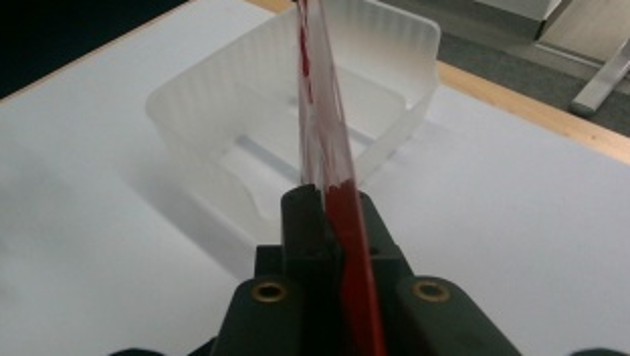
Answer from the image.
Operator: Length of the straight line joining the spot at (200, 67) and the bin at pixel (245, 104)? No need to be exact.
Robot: 6 cm
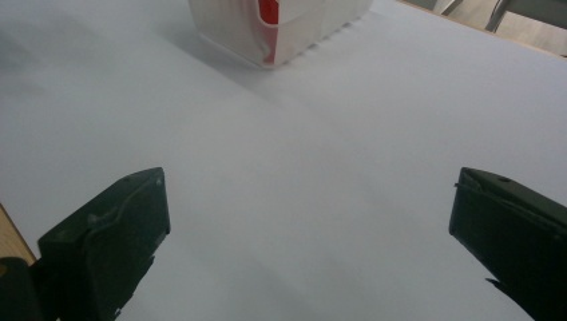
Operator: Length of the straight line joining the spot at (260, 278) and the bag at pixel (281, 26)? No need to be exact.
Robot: 21 cm
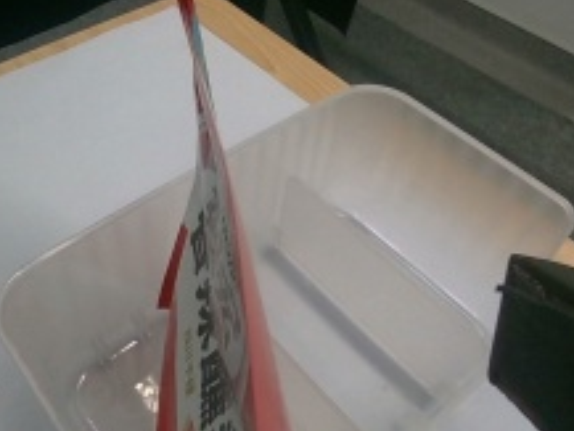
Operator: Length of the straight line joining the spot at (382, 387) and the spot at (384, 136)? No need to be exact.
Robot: 14 cm
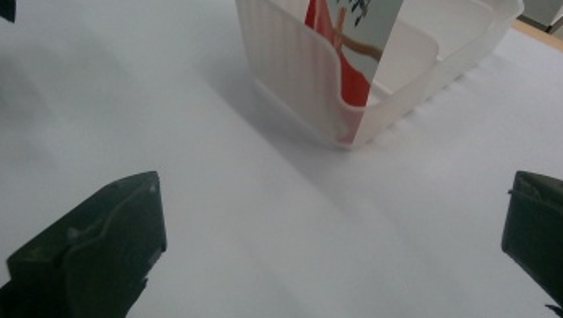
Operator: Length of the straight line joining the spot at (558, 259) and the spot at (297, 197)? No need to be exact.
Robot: 17 cm
